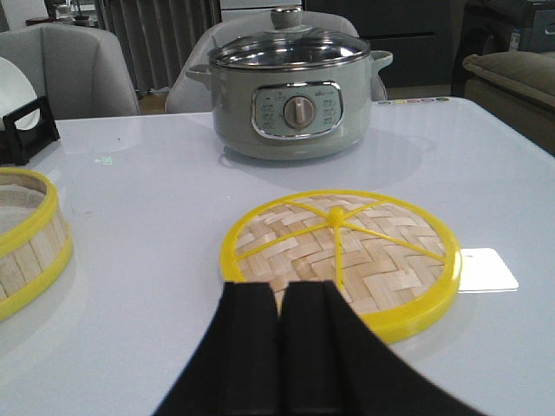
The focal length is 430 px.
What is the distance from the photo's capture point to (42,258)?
396 millimetres

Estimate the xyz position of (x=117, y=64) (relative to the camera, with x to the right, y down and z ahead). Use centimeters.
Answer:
(-34.3, -29.1, 93.8)

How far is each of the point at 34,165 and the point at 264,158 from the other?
1.213 feet

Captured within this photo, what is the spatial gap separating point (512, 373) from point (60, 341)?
1.102 ft

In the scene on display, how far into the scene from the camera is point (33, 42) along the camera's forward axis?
0.994m

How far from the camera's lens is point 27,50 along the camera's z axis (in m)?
0.991

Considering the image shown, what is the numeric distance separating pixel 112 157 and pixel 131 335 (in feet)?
1.345

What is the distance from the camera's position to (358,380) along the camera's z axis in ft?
0.239

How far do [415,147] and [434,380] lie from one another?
0.426m

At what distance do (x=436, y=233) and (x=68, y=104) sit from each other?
898 mm

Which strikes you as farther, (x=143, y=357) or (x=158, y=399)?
(x=143, y=357)

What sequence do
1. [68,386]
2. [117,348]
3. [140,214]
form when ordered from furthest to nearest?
[140,214]
[117,348]
[68,386]

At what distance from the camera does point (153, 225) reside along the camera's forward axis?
1.618ft

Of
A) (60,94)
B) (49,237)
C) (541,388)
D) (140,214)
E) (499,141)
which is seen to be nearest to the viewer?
(541,388)

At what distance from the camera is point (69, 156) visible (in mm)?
699

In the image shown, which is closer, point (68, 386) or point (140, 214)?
point (68, 386)

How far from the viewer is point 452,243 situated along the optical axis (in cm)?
39.0

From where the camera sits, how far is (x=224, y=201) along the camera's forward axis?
0.535 m

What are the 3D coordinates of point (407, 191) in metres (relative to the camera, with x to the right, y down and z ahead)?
(0.164, -0.009, 0.530)

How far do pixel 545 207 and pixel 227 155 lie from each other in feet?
1.391

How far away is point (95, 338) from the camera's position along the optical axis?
34.4cm

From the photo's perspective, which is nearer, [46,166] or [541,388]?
[541,388]

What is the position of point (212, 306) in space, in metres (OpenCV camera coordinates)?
(-0.053, 0.093, 0.368)
